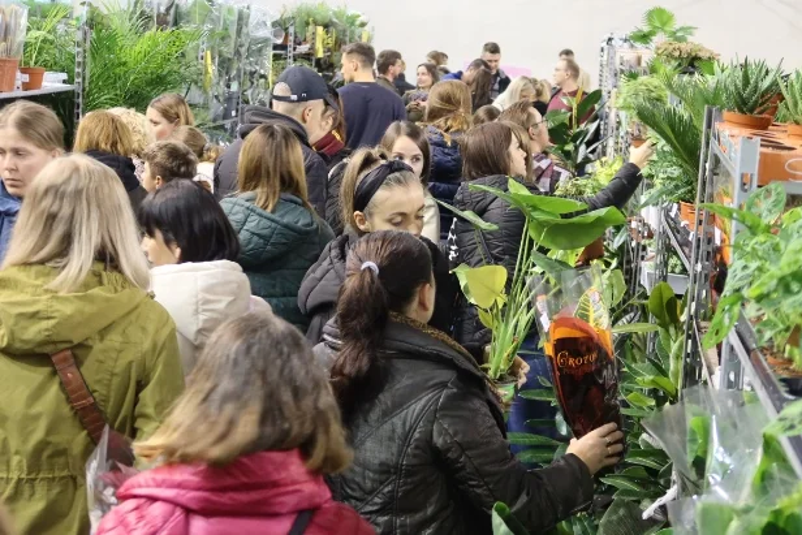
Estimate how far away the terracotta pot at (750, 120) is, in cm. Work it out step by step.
Edges: (722, 118), (771, 123)
Physical size ~ 11.3 cm
Size in the image = sqrt((771 - 722)**2 + (123 - 118)**2) = 49 px
Focal length ~ 1170 px
Depth = focal length * physical size / size in the image = 1170 * 11.3 / 49 = 269.8 cm
